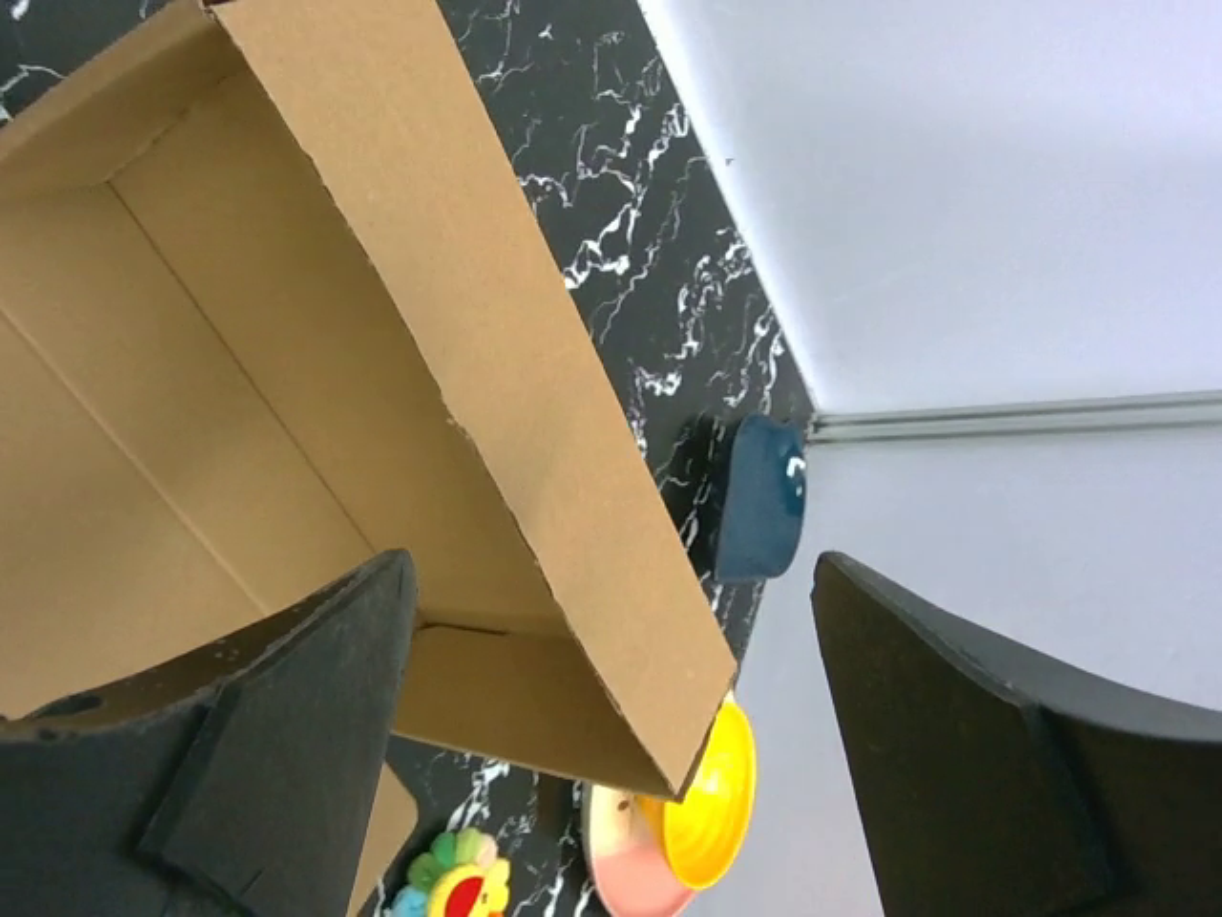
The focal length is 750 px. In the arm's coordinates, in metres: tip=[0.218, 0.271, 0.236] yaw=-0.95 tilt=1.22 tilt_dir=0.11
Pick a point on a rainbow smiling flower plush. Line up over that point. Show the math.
Rainbow smiling flower plush: at (455, 879)
Going straight down, the gripper lands at: (145, 553)
Error right in the image ~ 0.152 m
Error up in the image ~ -0.173 m
Image right, in the arm's axes = (cos(yaw), sin(yaw)) = (cos(-0.95), sin(-0.95)) = (0.582, -0.813)
Image up, in the arm's axes = (-sin(yaw), cos(yaw)) = (0.813, 0.582)
Move = error right * image right + error up * image up = 0.152 * (0.582, -0.813) + (-0.173) * (0.813, 0.582) = (-0.052, -0.224) m
Target = tip + move = (0.218, 0.271) + (-0.052, -0.224) = (0.166, 0.047) m
Length of the move = sqrt((-0.052)**2 + (-0.224)**2) = 0.230 m
Lined up already (within 0.02 m)? 0.230 >= 0.02, so no
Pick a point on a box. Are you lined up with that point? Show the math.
Box: at (294, 344)
Going straight down, the gripper lands at: (145, 553)
Error right in the image ~ 0.033 m
Error up in the image ~ 0.082 m
Image right, in the arm's axes = (cos(yaw), sin(yaw)) = (cos(-0.95), sin(-0.95)) = (0.582, -0.813)
Image up, in the arm's axes = (-sin(yaw), cos(yaw)) = (0.813, 0.582)
Move = error right * image right + error up * image up = 0.033 * (0.582, -0.813) + 0.082 * (0.813, 0.582) = (0.086, 0.021) m
Target = tip + move = (0.218, 0.271) + (0.086, 0.021) = (0.304, 0.292) m
Length of the move = sqrt(0.086**2 + 0.021**2) = 0.089 m
Lined up (within 0.02 m)? 0.089 >= 0.02, so no
